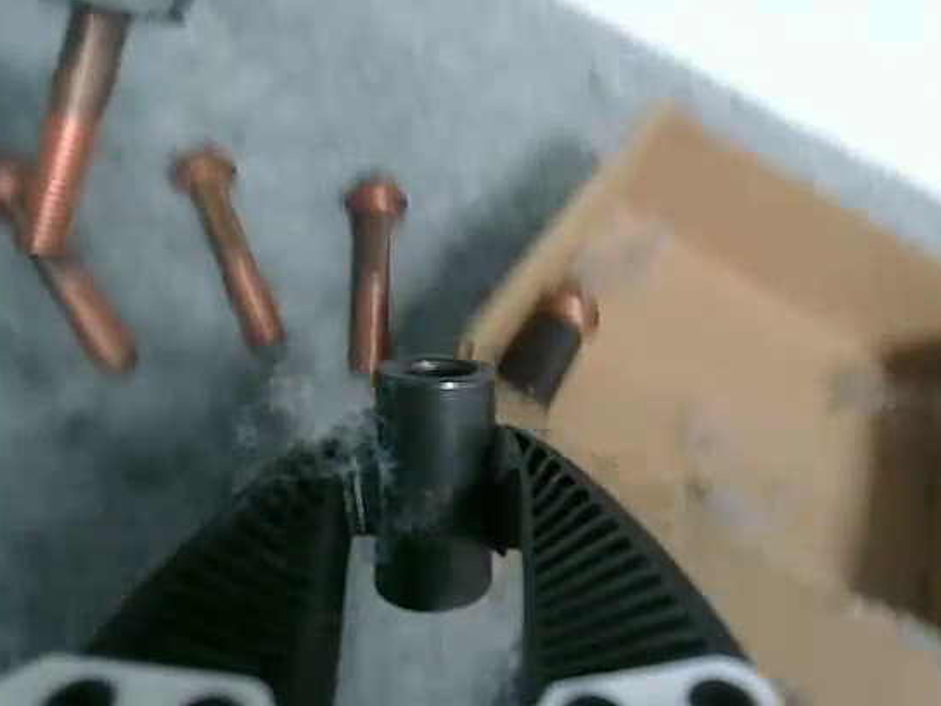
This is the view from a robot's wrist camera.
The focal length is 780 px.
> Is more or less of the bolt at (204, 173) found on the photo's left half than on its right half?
more
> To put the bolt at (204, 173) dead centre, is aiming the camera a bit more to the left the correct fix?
yes
